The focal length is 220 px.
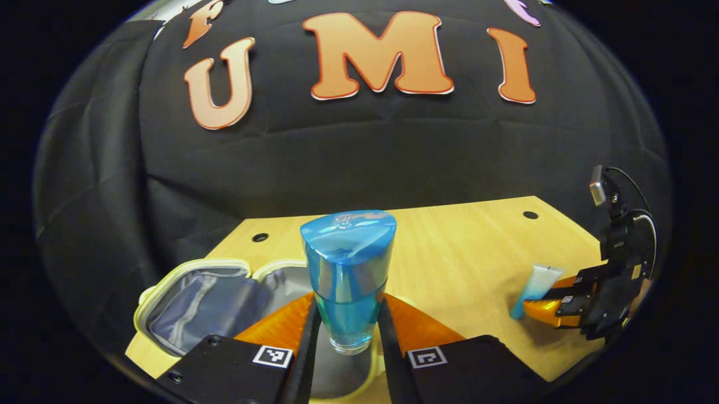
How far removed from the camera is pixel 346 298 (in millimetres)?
90

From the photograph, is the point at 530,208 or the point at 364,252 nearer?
the point at 364,252

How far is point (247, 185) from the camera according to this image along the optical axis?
0.628 metres

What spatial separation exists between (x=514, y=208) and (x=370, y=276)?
0.738 meters

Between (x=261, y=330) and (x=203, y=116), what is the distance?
0.711 meters

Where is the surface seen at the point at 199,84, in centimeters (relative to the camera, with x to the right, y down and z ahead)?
(-49.9, -42.6, 43.1)

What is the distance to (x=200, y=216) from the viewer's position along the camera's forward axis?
674 mm

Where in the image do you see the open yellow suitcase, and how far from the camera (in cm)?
(207, 298), 31.3 cm

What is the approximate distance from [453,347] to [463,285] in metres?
0.352

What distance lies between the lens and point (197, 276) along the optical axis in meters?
0.375

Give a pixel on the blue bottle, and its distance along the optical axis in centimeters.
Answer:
[347, 278], 8.2 centimeters

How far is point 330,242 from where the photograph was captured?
8.3 cm

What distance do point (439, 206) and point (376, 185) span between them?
22.4 centimetres

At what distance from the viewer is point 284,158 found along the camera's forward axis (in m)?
0.583

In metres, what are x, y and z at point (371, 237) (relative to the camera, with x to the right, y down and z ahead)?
(0.005, 0.016, 0.086)

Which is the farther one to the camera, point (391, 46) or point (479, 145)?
point (479, 145)

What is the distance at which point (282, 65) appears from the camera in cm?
43.0

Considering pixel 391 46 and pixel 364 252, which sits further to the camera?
pixel 391 46

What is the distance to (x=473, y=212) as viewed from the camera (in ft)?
1.985
